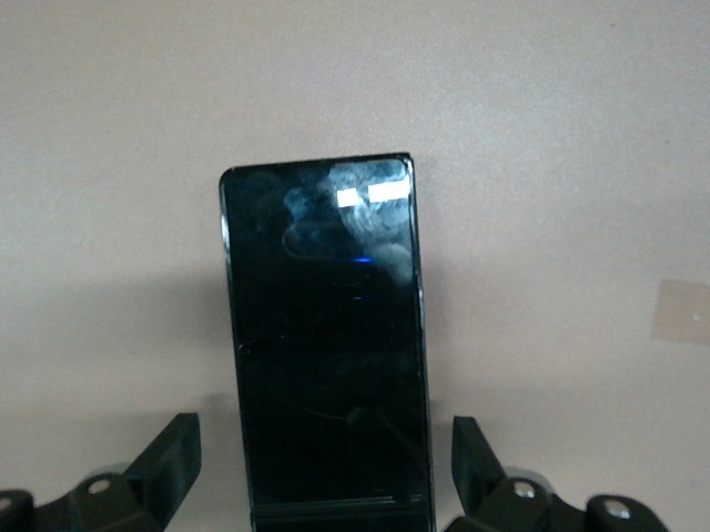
> In this picture, how far from the camera is the long phone at [324, 344] in centimetres?
about 15.3 centimetres
> How far is the surface at [285, 123] from where the picture was taken in centimetres?
about 16.5 centimetres
> Nearer to camera: the surface at [179, 451], or the surface at [428, 109]?
the surface at [179, 451]
> Guess how far the surface at [78, 43] is from the lens. Answer in centimetres.
about 16.5 centimetres
> Let me know whether the surface at [143, 70] is farther from the camera than 9.8 centimetres. (yes/no)
yes
> Distance from the surface at [78, 43] to the surface at [179, 451] in centimetres?
about 15.7 centimetres
> Say the depth of the surface at [518, 167]. Answer in centimetres.
about 16.5 centimetres
> Would you say the surface at [635, 435] sits under 10 centimetres away from the camera? (yes/no)
no
